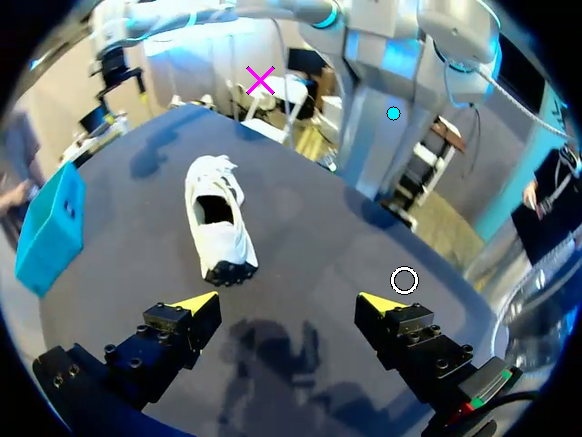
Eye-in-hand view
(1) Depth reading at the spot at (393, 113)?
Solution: About 48.8 centimeters
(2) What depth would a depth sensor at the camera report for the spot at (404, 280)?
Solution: About 30.4 centimeters
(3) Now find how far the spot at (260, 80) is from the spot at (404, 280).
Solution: About 264.6 centimeters
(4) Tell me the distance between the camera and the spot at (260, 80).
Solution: About 197.2 centimeters
